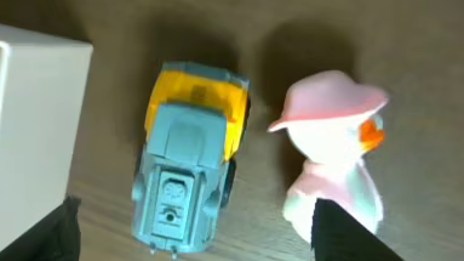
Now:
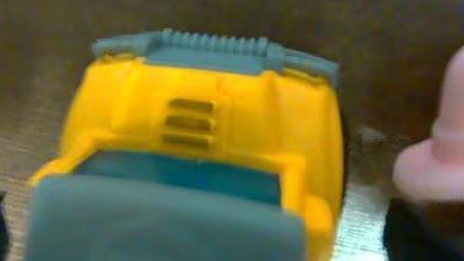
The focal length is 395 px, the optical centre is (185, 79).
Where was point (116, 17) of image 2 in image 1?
[165, 51]
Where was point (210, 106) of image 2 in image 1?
[205, 89]
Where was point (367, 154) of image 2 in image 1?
[263, 120]
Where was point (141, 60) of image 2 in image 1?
[182, 71]
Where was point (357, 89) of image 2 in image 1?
[261, 92]
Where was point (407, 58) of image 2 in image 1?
[281, 82]
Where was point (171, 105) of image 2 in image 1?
[193, 87]
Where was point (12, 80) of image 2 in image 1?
[112, 72]
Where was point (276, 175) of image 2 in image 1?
[222, 111]
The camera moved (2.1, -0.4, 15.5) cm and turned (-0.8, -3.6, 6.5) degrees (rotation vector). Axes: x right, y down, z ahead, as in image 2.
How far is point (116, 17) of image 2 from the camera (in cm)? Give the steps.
Match in image 1: (165, 51)
Lens distortion: small
Corrected for the turn = (165, 51) rotated by (0.8, 3.6, -6.5) degrees = (186, 47)
Parallax in x = 186 - 116 = 70 px
Pixels from centre = 186 - 185 = 1 px
Depth = (focal length · move right - pixels from centre · move ahead) / parallax = (395 · 2.1 - 1 · 15.5) / 70 = (829.5 - 15.5) / 70 = 814 / 70 = 11.6 cm
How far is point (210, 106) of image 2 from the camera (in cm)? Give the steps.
Match in image 1: (205, 89)
Lens distortion: small
Corrected for the turn = (205, 89) rotated by (0.8, 3.6, -6.5) degrees = (231, 80)
Parallax in y = 80 - 106 = -26 px
Pixels from centre = 80 - 79 = 1 px
Depth = (focal length · move down - pixels from centre · move ahead) / parallax = (395 · (-0.4) - 1 · 15.5) / (-26) = (-158 - 15.5) / (-26) = -173.5 / (-26) = 6.7 cm
